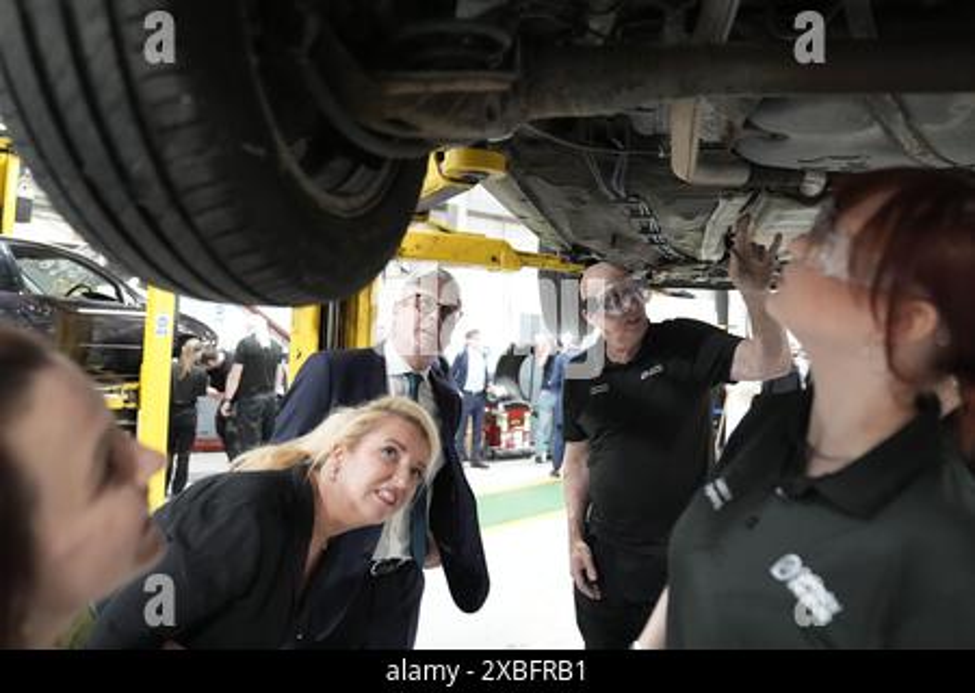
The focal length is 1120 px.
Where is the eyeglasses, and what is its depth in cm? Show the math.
Location: (618, 297)
Opposite edges: (586, 308), (646, 289)
Apparent size = sqrt((646 - 586)^2 + (308 - 289)^2) = 63 px
Actual size ≈ 16.0 cm
Distance = focal length * actual size / apparent size = 1120 * 16.0 / 63 = 284.4 cm
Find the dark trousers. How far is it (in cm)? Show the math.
Location: (620, 594)
Opposite edges: (594, 648), (640, 551)
Apparent size = sqrt((640 - 594)^2 + (648 - 551)^2) = 107 px
Actual size ≈ 26.9 cm
Distance = focal length * actual size / apparent size = 1120 * 26.9 / 107 = 281.6 cm
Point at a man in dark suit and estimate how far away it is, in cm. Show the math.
Location: (434, 505)
Opposite edges: (399, 648), (404, 284)
Apparent size = sqrt((404 - 399)^2 + (648 - 284)^2) = 364 px
Actual size ≈ 83.8 cm
Distance = focal length * actual size / apparent size = 1120 * 83.8 / 364 = 257.8 cm
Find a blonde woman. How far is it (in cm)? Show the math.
Location: (276, 535)
Opposite edges: (89, 644), (427, 414)
Apparent size = sqrt((427 - 89)^2 + (644 - 414)^2) = 409 px
Actual size ≈ 75.1 cm
Distance = focal length * actual size / apparent size = 1120 * 75.1 / 409 = 205.7 cm
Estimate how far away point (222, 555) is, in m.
1.965
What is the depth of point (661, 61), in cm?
188.9
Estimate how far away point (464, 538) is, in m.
2.563
